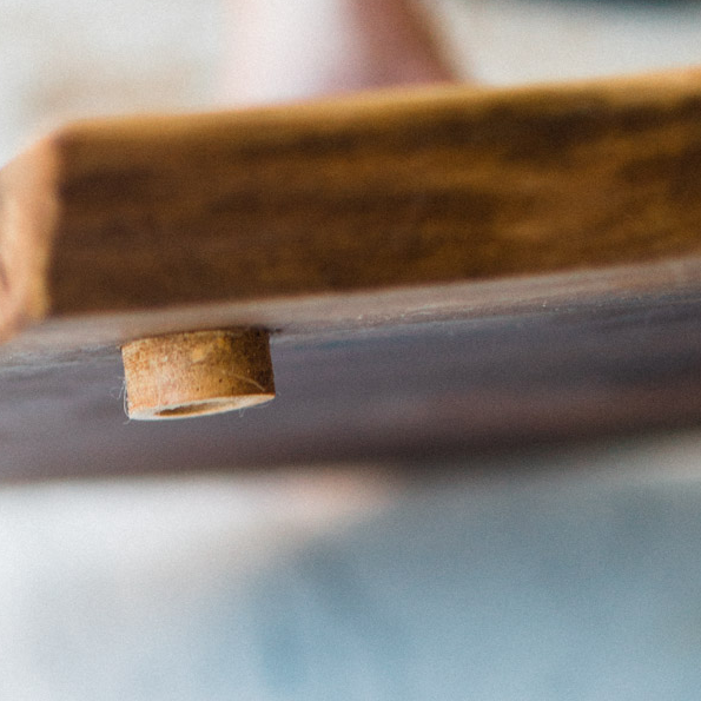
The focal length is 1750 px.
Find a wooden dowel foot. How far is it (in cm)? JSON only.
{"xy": [197, 374], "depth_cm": 22.1}
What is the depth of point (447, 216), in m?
0.204
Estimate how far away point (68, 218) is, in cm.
20.0
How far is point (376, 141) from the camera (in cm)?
20.1
